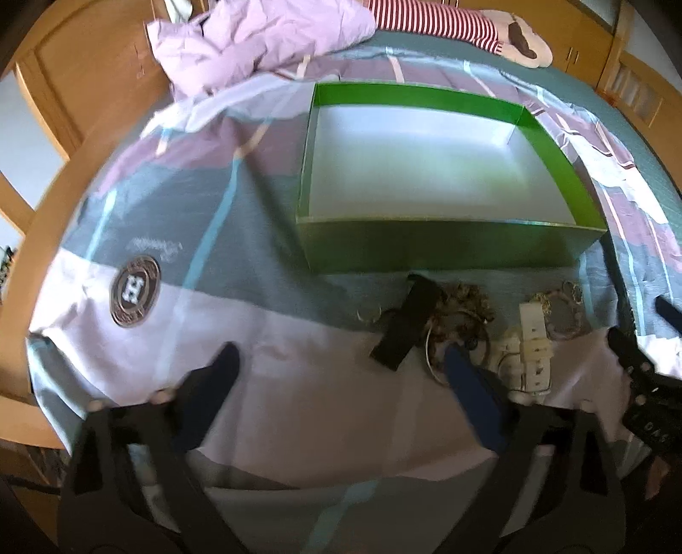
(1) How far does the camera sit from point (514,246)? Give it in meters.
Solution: Around 0.175 m.
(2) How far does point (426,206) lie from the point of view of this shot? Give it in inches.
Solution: Estimated at 9.6 in.
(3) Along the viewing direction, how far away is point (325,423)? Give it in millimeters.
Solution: 163 mm or so.
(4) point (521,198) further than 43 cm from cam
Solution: No.
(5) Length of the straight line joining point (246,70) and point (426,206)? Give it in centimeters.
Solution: I get 43.7 cm.
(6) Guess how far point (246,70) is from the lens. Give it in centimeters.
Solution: Maybe 37.1 cm.
